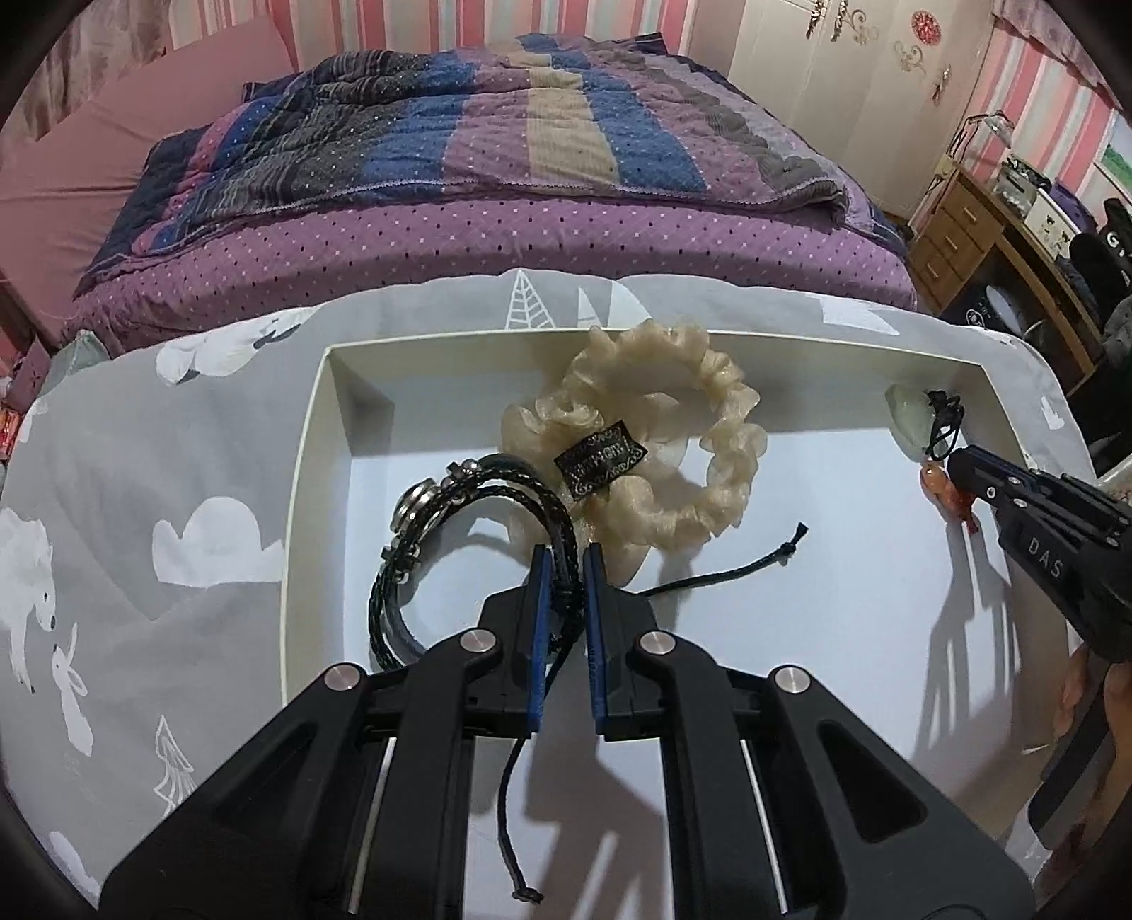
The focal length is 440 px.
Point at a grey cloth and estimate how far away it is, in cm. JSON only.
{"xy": [198, 436], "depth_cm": 13.5}
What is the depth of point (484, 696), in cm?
6.5
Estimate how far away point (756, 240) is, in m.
0.69
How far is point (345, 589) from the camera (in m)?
0.12
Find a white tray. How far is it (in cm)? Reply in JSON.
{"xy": [910, 614], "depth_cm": 13.0}
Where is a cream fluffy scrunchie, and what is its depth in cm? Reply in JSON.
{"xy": [622, 515], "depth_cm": 11.6}
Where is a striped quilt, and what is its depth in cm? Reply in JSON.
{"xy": [556, 116], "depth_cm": 78.2}
